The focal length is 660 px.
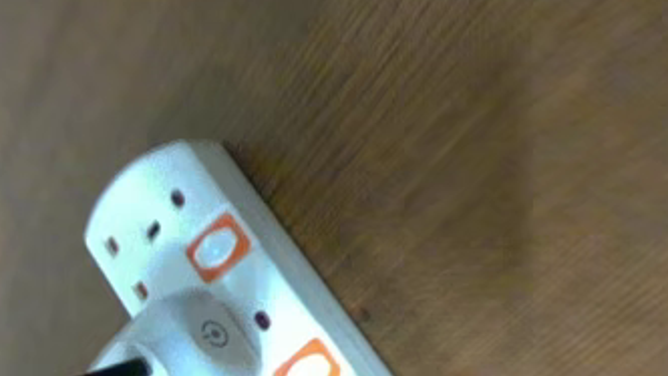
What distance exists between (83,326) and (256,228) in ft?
0.445

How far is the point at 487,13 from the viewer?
19.9cm

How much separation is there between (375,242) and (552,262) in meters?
0.062

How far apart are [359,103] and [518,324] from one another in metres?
0.091

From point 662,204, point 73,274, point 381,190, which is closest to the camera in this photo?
point 662,204

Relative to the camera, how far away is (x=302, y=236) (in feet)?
0.799

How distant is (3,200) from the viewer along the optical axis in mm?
351

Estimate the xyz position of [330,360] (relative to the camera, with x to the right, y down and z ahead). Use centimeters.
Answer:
(-0.1, 5.7, 21.4)

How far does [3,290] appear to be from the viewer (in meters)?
0.356

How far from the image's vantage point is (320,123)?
0.777 ft

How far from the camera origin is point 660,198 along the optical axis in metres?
0.173

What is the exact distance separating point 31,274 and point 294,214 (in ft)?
0.560

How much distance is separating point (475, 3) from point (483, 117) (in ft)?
0.117

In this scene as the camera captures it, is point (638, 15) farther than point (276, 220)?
No

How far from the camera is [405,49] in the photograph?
8.52 inches

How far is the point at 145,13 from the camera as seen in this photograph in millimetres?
284

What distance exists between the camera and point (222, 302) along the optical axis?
0.754 ft

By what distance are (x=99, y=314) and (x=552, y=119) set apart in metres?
0.227

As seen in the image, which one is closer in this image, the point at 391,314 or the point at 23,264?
the point at 391,314

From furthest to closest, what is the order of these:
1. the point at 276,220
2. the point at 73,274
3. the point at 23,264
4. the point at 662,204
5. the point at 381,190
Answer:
the point at 23,264
the point at 73,274
the point at 276,220
the point at 381,190
the point at 662,204

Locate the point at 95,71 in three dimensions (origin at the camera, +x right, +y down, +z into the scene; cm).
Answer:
(-10.5, -5.2, 30.4)

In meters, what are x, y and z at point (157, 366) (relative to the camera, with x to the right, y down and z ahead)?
(-0.052, 0.054, 0.201)

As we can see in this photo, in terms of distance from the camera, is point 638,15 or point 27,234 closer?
point 638,15
